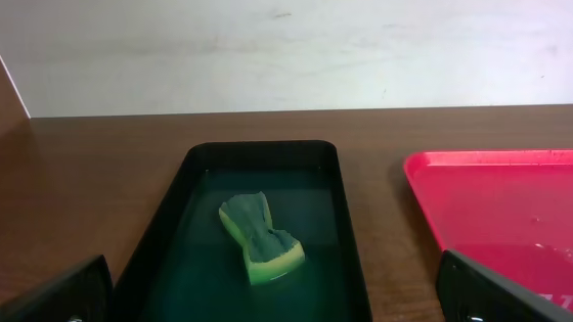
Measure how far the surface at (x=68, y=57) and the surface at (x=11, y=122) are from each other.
0.180 m
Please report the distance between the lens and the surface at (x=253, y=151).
0.445 m
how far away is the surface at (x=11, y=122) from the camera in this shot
0.633 m
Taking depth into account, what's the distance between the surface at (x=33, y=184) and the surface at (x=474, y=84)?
0.725 m
